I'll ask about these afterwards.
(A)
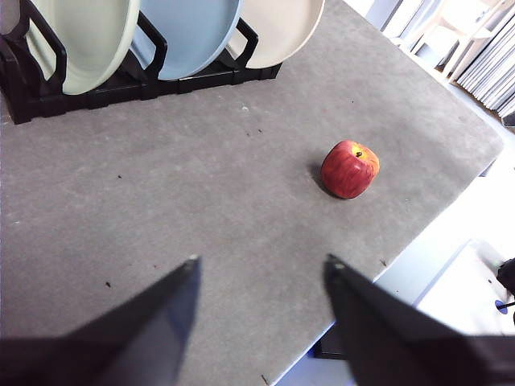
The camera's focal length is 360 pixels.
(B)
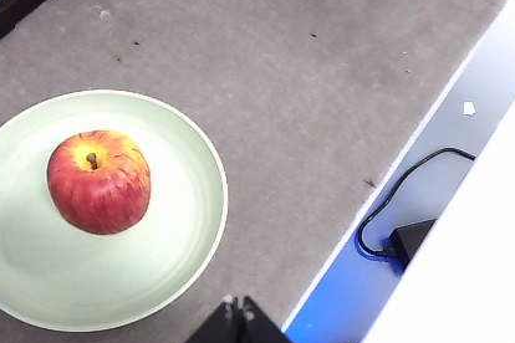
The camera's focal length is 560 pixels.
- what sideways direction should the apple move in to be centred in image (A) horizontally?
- Left.
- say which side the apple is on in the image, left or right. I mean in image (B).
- Left.
